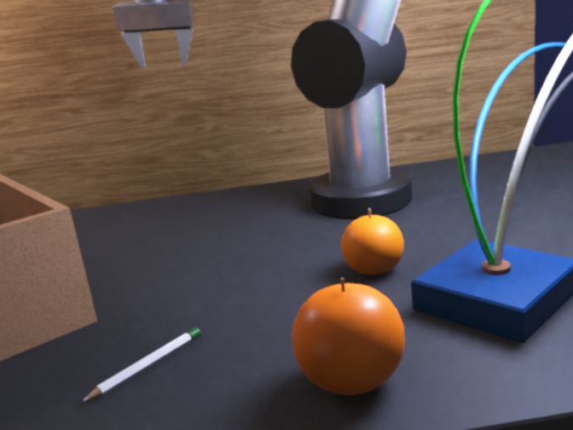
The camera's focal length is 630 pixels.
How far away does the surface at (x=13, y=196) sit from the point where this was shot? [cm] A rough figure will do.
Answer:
71
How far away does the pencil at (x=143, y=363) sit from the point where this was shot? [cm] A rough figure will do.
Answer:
53
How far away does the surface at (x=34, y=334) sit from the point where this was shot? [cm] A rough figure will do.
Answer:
59
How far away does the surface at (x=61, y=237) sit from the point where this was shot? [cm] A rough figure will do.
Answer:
59
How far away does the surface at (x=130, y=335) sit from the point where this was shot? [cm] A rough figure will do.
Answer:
59
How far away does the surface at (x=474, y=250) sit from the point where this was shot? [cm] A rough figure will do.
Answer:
61
